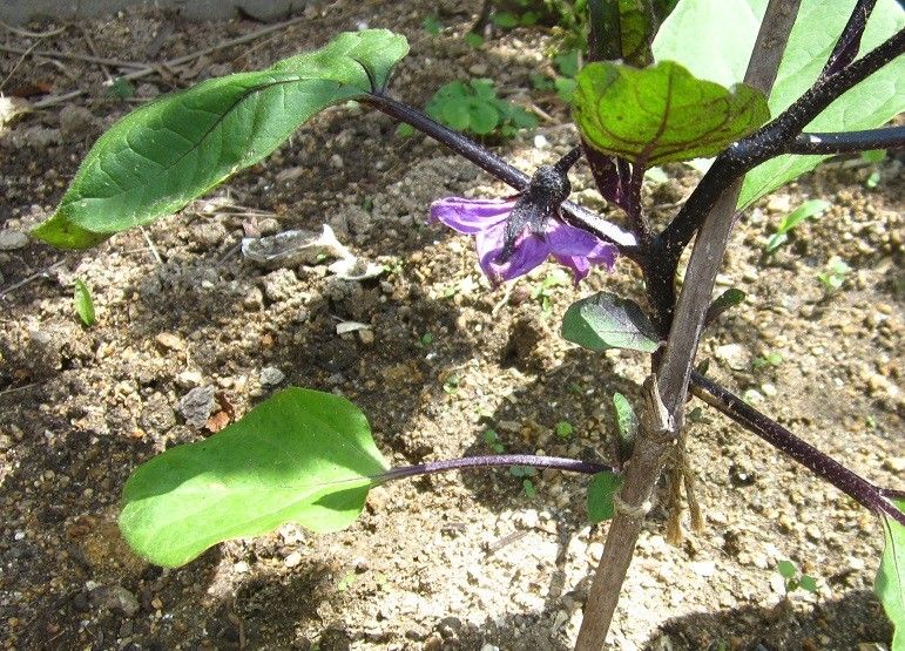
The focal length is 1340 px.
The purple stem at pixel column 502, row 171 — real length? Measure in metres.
0.069 metres.
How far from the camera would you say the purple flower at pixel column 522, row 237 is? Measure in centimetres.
29.2 centimetres.
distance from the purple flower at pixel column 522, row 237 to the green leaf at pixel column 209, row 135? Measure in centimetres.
7.2 centimetres.
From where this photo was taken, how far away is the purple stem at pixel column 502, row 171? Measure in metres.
0.299 metres.
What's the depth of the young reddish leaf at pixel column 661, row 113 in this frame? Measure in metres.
0.257 metres.
